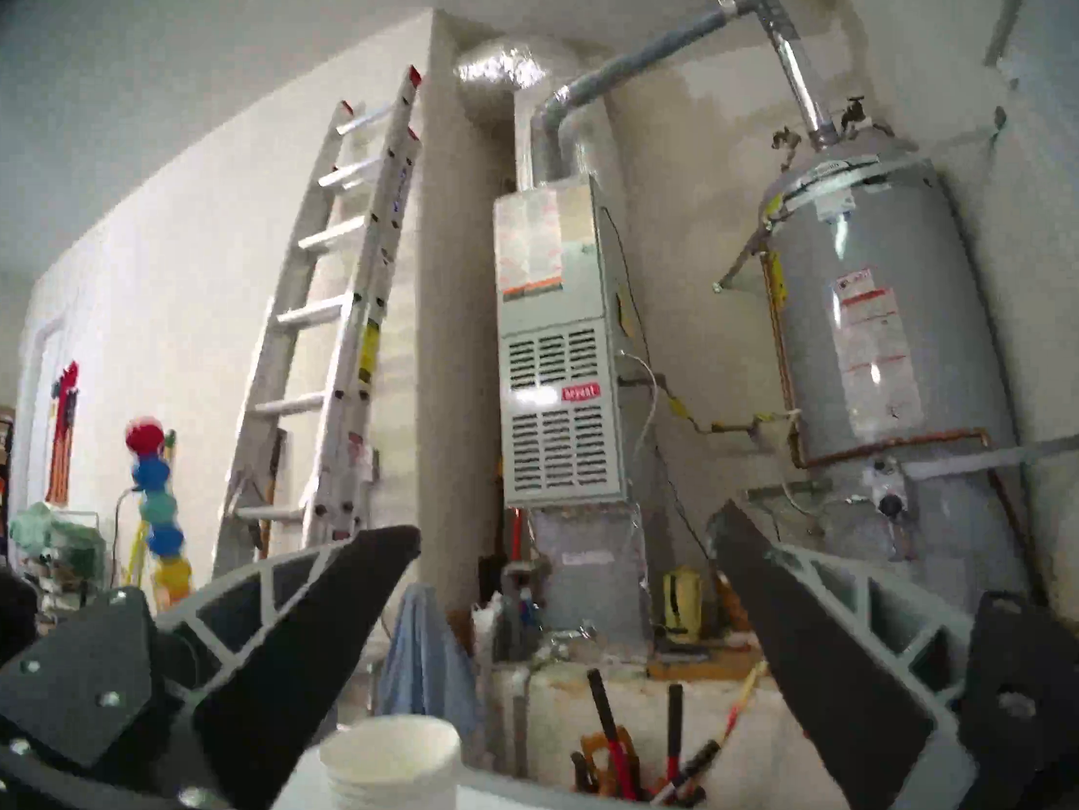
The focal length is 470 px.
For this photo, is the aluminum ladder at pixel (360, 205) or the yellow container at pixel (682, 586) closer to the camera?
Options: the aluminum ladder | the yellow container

the yellow container

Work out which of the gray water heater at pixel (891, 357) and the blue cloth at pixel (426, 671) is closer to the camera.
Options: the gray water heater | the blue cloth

the blue cloth

